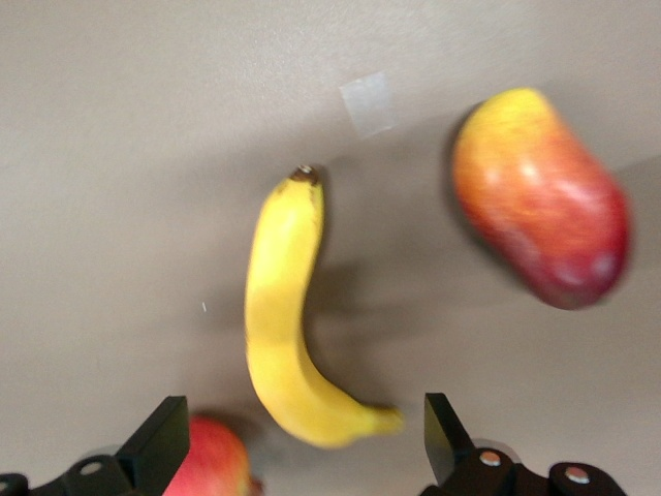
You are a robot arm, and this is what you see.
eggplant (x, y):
not in this picture
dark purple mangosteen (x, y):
dark purple mangosteen not found
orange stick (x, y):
no orange stick visible
